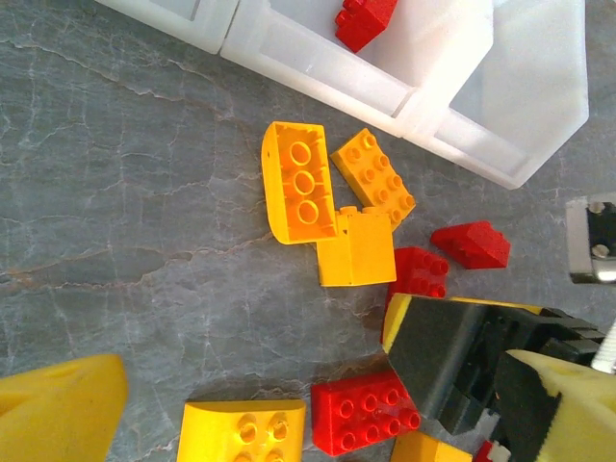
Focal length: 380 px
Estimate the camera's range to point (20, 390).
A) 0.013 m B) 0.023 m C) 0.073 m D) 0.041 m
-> C)
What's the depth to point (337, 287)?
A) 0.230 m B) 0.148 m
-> A)
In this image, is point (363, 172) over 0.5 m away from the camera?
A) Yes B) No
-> B)
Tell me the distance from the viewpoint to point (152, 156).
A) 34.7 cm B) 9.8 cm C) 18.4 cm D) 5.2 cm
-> C)
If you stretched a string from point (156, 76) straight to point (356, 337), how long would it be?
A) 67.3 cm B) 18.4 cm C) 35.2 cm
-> B)
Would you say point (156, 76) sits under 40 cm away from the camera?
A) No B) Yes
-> B)
